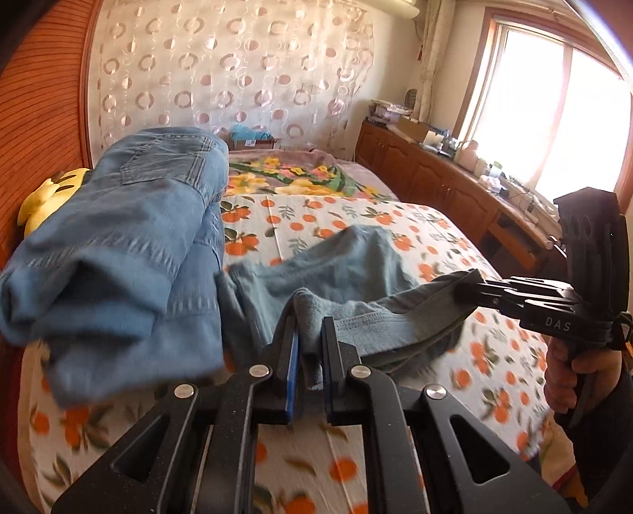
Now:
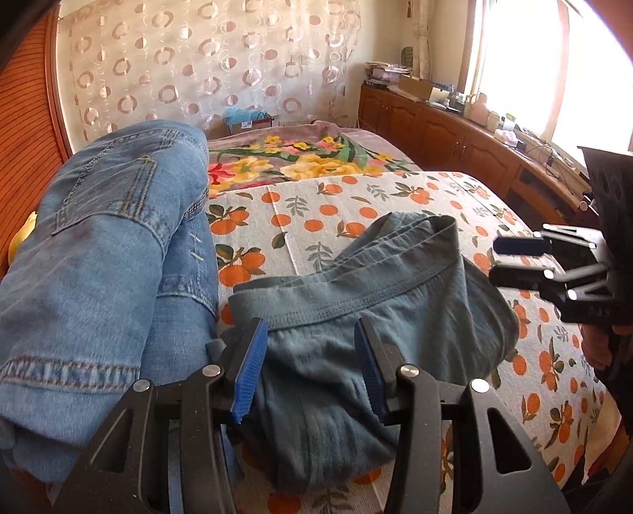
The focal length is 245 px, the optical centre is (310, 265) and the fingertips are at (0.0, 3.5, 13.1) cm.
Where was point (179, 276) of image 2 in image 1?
[205, 233]
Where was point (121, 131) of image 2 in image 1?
[168, 129]
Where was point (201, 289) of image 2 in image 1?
[216, 246]
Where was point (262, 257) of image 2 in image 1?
[257, 241]
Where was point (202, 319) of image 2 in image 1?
[215, 263]
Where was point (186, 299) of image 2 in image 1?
[208, 247]
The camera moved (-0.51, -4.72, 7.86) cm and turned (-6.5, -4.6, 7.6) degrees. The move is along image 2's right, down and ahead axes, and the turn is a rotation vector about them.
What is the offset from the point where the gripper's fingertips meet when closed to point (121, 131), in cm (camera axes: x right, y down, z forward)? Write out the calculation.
Same point in image 1: (168, 129)
Lens distortion: too large to triangulate
Depth by eye ≈ 15.8 cm
Right of the camera ≈ -18.7 cm
Down from the camera ≈ -13.2 cm
Offset = (right, down, depth) - fingertips = (-18.7, -13.2, 15.8) - (0.0, 3.5, 13.1) = (-18.7, -16.7, 2.7) cm
Between the fingers? no
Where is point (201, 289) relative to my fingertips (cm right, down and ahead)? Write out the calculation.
Same point in image 1: (216, 246)
Lens distortion: small
Corrected for the turn = (216, 246) rotated by (6.5, 4.6, -7.6) degrees = (233, 230)
Parallax in y = 230 - 289 = -59 px
Pixels from centre = 230 - 265 = -35 px
Depth = (focal length × move down - pixels from centre × move ahead) / parallax = (245 × (-4.72) - (-35) × 7.86) / (-59) = (-1156.4 - (-275.1)) / (-59) = -881.3 / (-59) = 14.9 cm
Right of the camera ≈ -7.2 cm
Down from the camera ≈ 1.6 cm
Offset = (right, down, depth) - fingertips = (-7.2, 1.6, 14.9) - (0.0, 3.5, 13.1) = (-7.2, -1.9, 1.8) cm
Between the fingers? no
